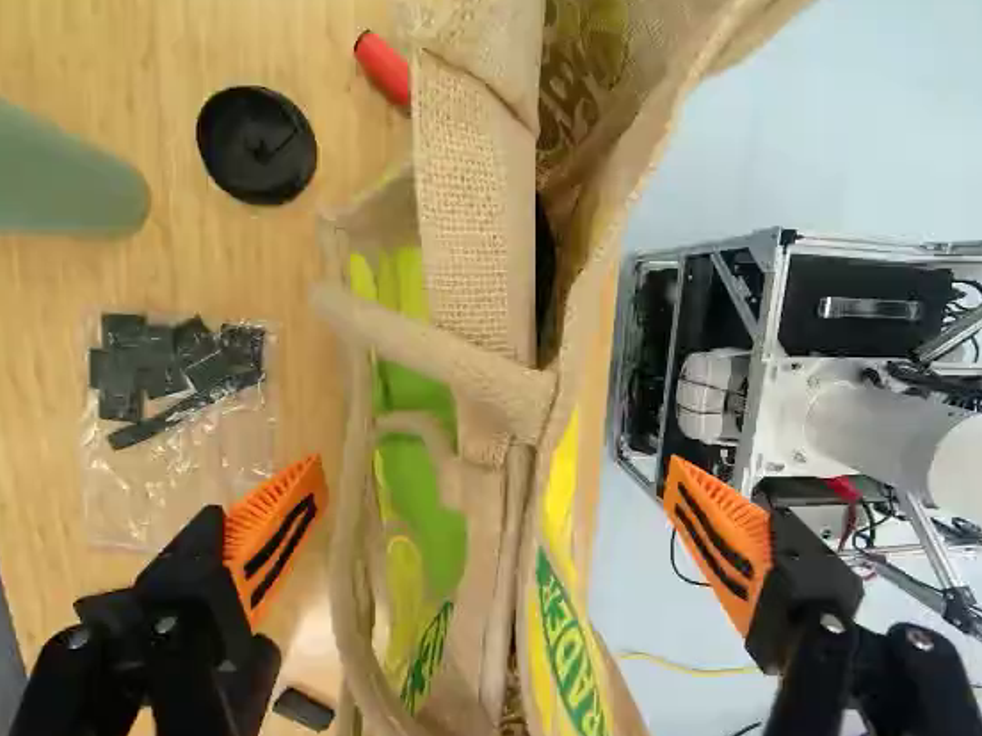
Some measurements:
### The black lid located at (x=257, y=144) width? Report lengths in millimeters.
Approximately 90 mm.

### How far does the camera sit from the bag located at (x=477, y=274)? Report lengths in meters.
It's roughly 0.117 m from the lens.

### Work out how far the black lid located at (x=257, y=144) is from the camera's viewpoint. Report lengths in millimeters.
343 mm.

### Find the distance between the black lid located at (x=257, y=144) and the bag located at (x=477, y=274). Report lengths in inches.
It's about 13.2 in.

